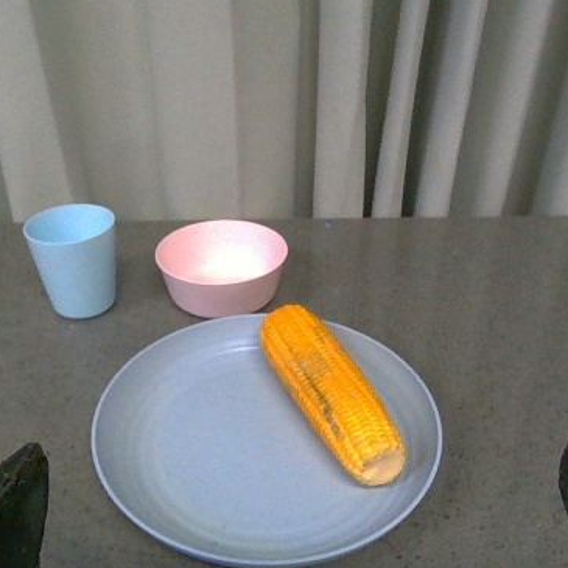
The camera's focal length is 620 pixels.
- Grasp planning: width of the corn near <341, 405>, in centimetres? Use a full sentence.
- The corn near <341, 405> has a width of 4.6 cm.
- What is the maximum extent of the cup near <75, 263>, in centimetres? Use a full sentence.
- The span of the cup near <75, 263> along its longest direction is 10.3 cm.
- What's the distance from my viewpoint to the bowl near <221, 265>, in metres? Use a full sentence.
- Along the camera's viewing axis, the bowl near <221, 265> is 0.608 m out.
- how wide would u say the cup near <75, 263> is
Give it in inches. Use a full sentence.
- The physical width of the cup near <75, 263> comes out to 2.6 in.
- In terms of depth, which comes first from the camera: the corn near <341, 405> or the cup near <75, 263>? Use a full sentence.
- Of the corn near <341, 405> and the cup near <75, 263>, the shallower in depth is the corn.
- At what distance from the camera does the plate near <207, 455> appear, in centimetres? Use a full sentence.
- Seen from the camera, the plate near <207, 455> lies at a depth of 41.1 cm.
